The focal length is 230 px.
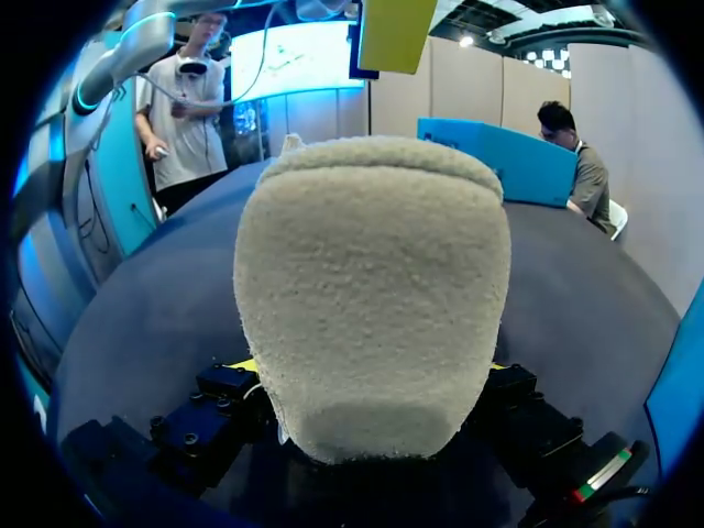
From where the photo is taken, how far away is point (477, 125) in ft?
0.994

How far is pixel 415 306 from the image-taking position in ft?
0.157

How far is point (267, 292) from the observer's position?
0.160 ft

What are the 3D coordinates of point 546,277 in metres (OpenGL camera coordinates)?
(0.190, -0.007, -0.193)

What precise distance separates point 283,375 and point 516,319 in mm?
172

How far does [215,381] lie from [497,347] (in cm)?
16.2

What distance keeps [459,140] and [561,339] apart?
396 mm

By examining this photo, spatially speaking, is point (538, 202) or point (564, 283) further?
point (538, 202)

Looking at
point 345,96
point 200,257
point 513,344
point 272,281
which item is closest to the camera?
point 272,281

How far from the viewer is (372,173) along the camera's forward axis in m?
0.044

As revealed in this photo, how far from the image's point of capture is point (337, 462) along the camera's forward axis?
6.1 cm

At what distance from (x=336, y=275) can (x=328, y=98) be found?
1.984 metres

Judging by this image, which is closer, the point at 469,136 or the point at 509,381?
the point at 509,381

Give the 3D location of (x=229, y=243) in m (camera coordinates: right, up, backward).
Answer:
(-0.176, 0.034, -0.256)

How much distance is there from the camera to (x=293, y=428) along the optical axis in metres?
0.061

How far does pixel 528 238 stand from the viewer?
26.1 cm

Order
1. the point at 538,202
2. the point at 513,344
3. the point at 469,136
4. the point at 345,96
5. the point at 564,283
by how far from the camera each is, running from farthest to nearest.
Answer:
the point at 345,96 > the point at 538,202 > the point at 469,136 > the point at 564,283 > the point at 513,344

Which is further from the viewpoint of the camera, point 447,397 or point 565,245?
point 565,245

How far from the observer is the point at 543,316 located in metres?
0.153

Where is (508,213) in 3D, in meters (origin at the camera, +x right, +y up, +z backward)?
(0.233, 0.094, -0.325)

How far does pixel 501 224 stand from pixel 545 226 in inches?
14.61

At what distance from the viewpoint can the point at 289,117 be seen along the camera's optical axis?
1563mm

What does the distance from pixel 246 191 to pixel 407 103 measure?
177.0 cm
